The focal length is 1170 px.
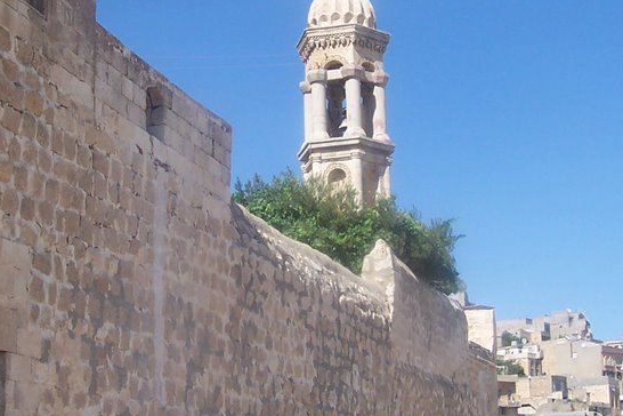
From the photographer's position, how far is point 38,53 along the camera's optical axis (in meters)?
8.03

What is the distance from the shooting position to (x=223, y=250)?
1113 centimetres

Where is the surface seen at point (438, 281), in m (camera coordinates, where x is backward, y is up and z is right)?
(-23.97, -1.49, 2.58)

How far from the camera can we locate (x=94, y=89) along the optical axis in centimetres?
882

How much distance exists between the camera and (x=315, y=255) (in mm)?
14758

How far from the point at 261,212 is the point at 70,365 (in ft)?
58.3

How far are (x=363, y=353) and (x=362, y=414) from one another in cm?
79

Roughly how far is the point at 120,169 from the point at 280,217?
1636 centimetres

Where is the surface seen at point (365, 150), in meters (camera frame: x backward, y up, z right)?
(-35.61, 1.76, 1.65)

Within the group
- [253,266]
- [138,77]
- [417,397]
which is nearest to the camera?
[138,77]

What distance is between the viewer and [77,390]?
327 inches

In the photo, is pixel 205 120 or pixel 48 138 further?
pixel 205 120

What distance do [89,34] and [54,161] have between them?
1176 millimetres

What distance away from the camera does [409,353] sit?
1751 centimetres

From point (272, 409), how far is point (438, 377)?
784 centimetres

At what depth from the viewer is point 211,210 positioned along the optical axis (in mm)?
10898

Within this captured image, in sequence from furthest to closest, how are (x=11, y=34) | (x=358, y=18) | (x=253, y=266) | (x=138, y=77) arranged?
(x=358, y=18), (x=253, y=266), (x=138, y=77), (x=11, y=34)

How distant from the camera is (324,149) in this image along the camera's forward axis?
3597 cm

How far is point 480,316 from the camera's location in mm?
41886

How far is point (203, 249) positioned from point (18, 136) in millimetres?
3240

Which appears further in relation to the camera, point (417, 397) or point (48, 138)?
point (417, 397)

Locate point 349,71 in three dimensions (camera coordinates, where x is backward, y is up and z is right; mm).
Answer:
(-36638, 4295, 1205)

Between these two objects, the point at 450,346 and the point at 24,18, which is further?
the point at 450,346
